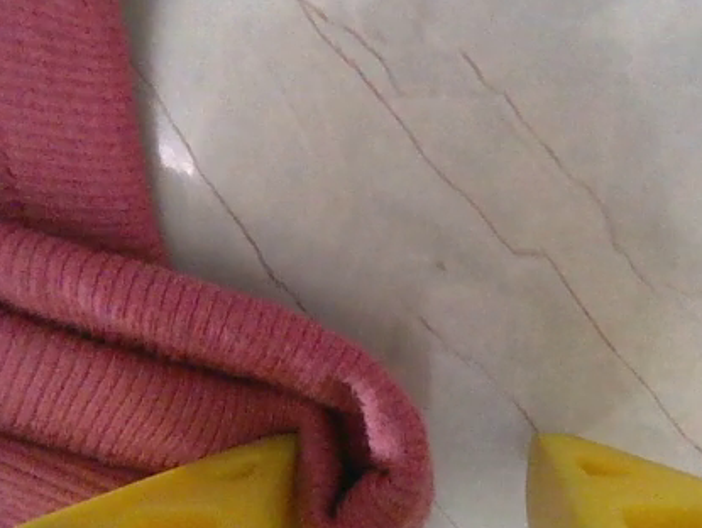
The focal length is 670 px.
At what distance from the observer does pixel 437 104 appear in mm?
68

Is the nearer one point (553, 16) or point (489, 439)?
point (553, 16)

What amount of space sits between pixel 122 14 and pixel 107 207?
0.022 meters

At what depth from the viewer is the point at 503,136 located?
6.9 centimetres

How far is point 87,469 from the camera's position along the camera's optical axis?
91mm

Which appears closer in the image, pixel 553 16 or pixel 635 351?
pixel 553 16

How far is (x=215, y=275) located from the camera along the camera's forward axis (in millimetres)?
84

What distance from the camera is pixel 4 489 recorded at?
0.299 feet

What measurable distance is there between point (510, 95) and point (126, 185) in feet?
0.143

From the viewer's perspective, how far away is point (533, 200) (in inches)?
2.87

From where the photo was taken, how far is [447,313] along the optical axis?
8.3 centimetres

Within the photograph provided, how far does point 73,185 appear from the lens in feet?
0.250

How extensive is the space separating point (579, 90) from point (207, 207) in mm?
43

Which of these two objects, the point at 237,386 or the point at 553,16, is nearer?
the point at 553,16

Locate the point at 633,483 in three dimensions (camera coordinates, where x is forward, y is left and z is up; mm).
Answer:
(73, -31, -24)

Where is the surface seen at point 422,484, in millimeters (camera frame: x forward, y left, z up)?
(82, -9, -27)

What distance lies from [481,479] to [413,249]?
0.135ft

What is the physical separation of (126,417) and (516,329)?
0.049 meters

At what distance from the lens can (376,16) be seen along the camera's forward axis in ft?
0.209

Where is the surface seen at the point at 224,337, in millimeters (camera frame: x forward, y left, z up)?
(79, 14, -8)
